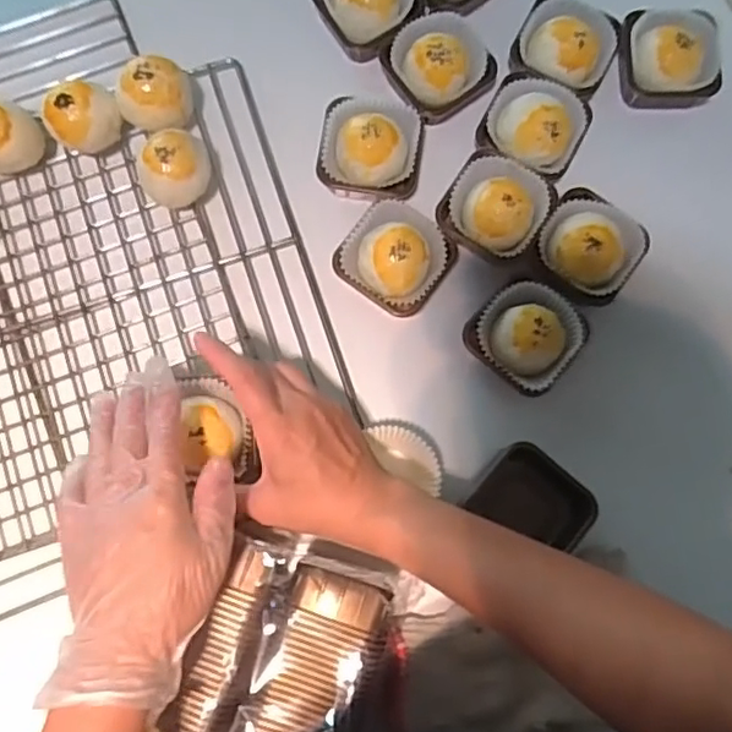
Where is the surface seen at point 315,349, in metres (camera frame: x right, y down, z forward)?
(-0.038, -0.012, 0.522)

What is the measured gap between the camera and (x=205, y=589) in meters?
0.375

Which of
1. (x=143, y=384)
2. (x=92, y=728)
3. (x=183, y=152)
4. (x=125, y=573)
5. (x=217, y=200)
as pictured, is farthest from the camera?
(x=217, y=200)

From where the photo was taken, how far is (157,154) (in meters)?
0.491

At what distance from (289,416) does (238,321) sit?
0.132 meters

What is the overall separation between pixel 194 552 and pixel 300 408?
0.105 meters

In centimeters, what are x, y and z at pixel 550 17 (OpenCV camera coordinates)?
(14.1, -26.7, 53.9)

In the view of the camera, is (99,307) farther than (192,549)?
Yes

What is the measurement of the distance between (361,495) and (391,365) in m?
0.144

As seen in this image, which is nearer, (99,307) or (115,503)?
(115,503)

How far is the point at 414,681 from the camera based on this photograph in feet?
1.547

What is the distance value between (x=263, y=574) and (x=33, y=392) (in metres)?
0.222

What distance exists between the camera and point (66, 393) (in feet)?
1.684

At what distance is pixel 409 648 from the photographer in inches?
18.70

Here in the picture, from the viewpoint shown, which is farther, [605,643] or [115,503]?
[115,503]

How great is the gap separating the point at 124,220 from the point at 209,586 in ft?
0.964

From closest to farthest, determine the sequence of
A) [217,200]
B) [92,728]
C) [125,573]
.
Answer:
[92,728] → [125,573] → [217,200]

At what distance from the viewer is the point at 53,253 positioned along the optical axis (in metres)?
0.528

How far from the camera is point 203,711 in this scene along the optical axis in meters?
0.414

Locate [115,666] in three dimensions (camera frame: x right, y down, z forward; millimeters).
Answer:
(-121, 146, 340)

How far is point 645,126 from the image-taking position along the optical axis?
572 millimetres

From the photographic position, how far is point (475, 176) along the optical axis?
52.3 centimetres

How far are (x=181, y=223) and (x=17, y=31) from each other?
21.6 cm
